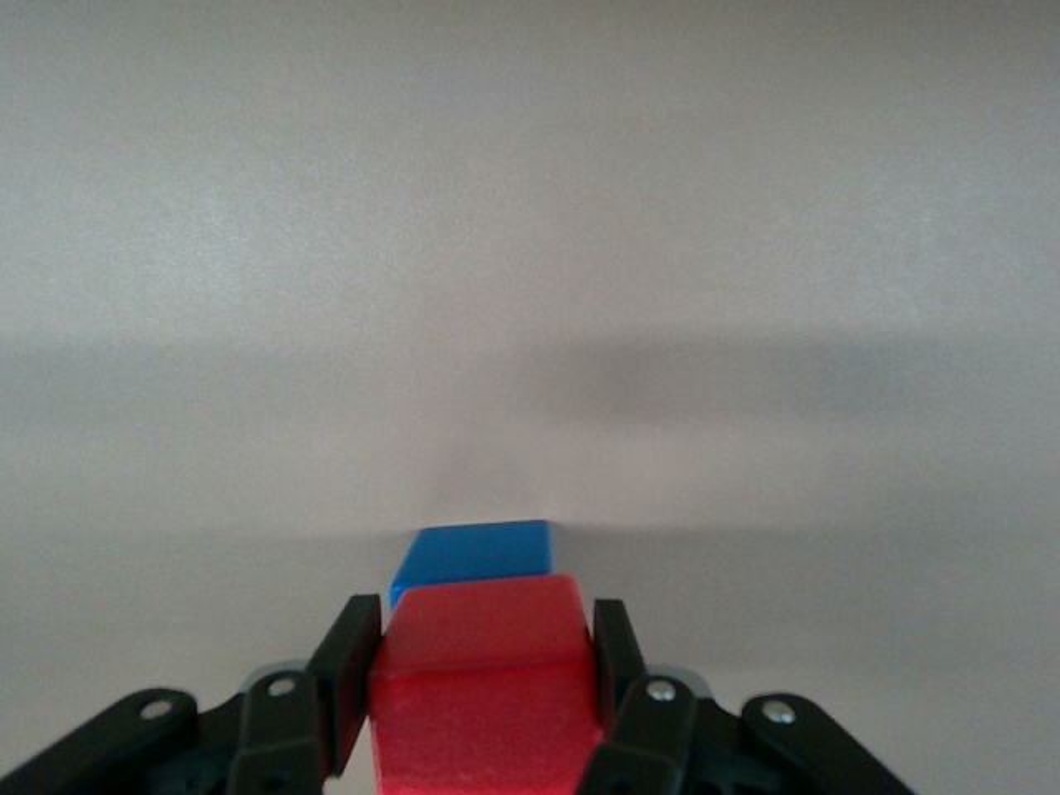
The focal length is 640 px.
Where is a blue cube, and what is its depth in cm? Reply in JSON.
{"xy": [471, 549], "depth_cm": 21.4}
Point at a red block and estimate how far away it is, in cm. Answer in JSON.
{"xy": [486, 686], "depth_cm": 13.5}
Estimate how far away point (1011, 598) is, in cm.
24.1
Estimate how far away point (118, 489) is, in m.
0.237
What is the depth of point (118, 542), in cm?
24.0
